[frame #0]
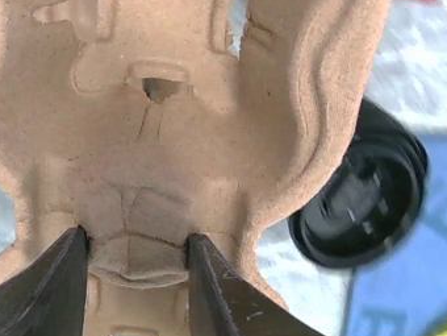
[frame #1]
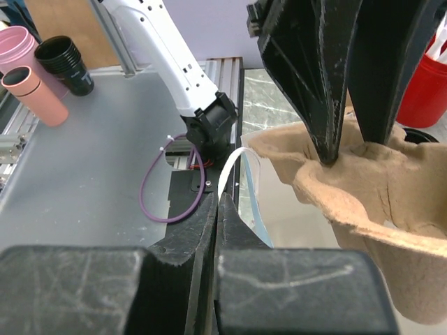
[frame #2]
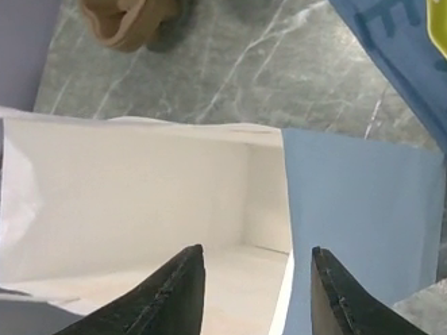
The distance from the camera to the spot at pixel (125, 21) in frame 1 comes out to 37.6 centimeters.
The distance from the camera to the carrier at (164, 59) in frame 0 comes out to 15.8 centimeters.
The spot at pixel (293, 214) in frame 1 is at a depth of 49.8 centimeters.
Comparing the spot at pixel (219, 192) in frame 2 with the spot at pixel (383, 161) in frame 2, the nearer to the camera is the spot at pixel (383, 161) in frame 2.
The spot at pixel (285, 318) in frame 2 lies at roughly 22.8 centimeters from the camera.
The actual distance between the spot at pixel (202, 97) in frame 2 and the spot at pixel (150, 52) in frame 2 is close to 10.4 centimeters.
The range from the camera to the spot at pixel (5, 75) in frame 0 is 12.7 centimeters.
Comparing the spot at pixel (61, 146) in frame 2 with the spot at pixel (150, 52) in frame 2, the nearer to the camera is the spot at pixel (61, 146) in frame 2.
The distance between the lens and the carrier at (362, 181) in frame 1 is 15.2 centimeters.
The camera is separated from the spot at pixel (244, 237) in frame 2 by 55.5 centimeters.
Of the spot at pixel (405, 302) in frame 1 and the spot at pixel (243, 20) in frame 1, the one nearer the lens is the spot at pixel (405, 302) in frame 1.
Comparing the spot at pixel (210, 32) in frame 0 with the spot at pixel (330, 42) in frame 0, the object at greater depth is the spot at pixel (210, 32) in frame 0.
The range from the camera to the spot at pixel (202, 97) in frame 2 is 60.8 centimeters.
